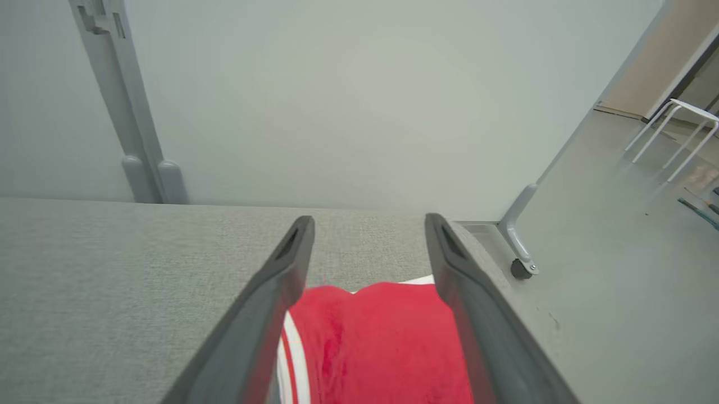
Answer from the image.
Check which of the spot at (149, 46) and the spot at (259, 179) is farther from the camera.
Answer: spot at (259, 179)
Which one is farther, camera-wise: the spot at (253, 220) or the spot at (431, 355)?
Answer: spot at (253, 220)
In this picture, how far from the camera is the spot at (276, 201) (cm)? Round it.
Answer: 68
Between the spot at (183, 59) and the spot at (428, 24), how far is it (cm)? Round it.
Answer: 42
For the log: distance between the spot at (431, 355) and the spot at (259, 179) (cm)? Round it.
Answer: 54
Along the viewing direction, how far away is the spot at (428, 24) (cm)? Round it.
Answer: 49
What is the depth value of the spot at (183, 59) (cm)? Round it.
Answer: 45
